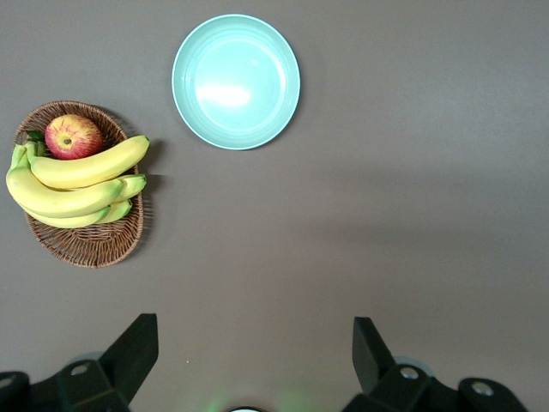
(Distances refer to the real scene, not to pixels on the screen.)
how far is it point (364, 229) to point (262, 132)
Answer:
0.243m
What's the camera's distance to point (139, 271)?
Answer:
0.614m
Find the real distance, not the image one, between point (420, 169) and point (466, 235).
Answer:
0.149m
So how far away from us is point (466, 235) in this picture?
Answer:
0.586m
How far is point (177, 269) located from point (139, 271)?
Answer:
0.071m
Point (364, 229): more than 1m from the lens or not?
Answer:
no
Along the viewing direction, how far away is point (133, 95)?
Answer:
0.539m
